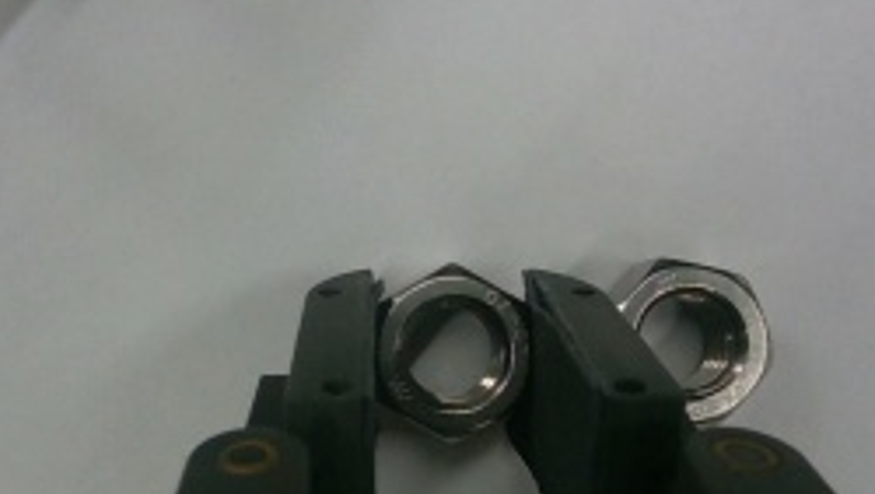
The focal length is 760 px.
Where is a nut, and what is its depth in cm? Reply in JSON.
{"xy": [712, 292], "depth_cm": 9.2}
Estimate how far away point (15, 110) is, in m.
0.113
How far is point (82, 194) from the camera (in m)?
0.113
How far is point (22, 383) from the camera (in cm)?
11.1
